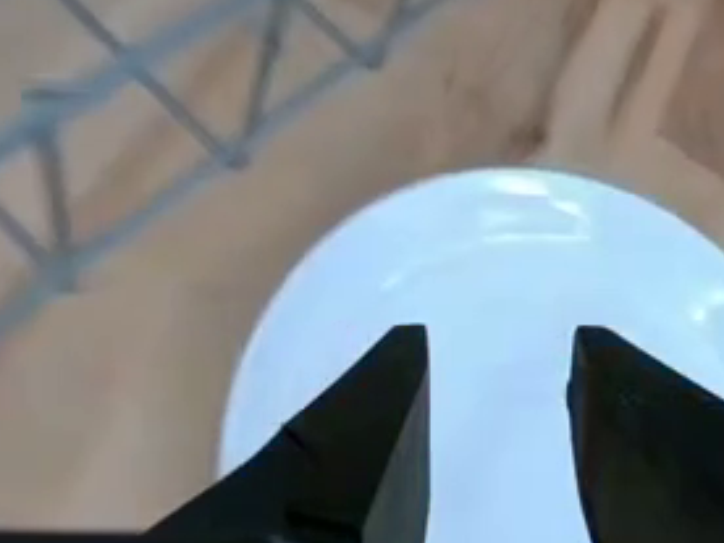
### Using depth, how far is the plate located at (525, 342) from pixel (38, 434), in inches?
6.9

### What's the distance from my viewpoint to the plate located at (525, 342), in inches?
13.0

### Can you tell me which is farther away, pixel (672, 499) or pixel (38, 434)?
pixel (38, 434)

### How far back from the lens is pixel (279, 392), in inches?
11.5

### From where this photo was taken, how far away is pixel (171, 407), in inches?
11.4

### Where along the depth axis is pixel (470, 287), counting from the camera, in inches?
13.0

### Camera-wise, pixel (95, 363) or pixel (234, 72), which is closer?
pixel (95, 363)

